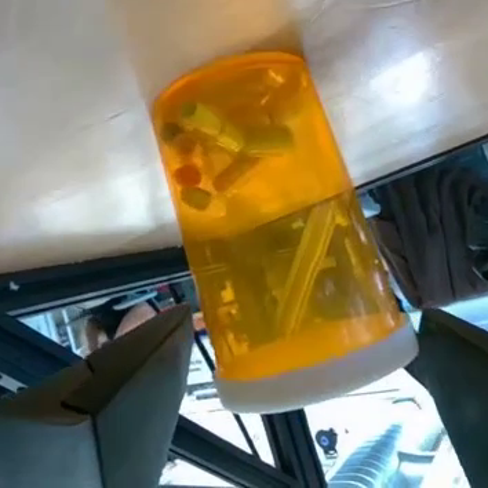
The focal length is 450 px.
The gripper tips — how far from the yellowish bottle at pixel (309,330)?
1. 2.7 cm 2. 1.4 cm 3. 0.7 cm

1.

